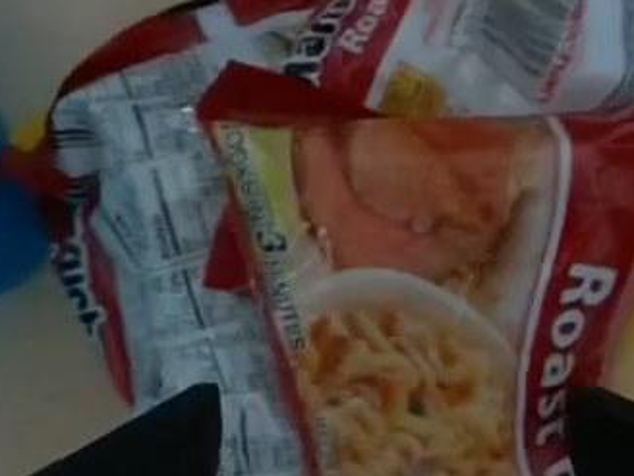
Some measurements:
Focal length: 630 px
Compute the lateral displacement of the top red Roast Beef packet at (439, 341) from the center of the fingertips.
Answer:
Right: 6mm
